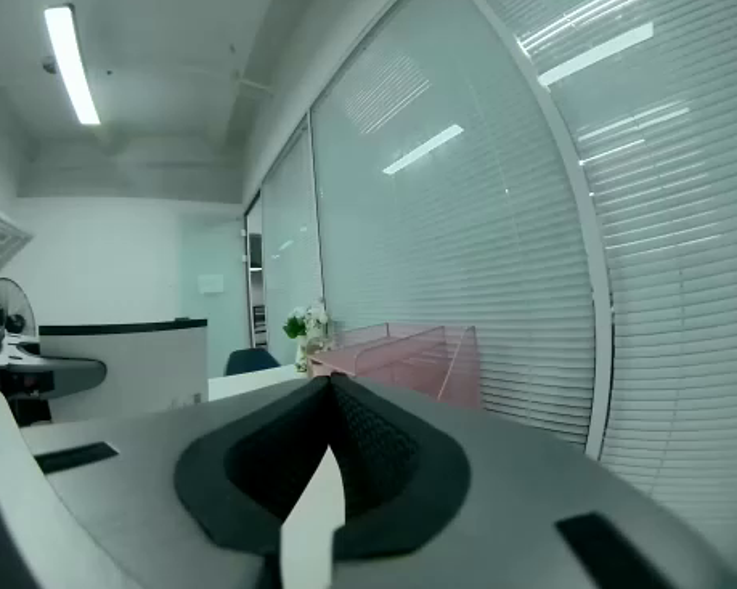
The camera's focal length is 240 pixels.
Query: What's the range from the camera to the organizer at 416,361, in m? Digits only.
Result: 0.589
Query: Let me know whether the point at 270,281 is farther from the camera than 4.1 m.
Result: no
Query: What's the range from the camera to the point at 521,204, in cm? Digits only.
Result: 53.2
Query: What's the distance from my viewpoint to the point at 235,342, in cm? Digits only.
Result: 271.4
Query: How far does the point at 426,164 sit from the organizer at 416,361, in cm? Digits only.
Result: 60.1
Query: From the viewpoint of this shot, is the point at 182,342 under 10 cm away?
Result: no
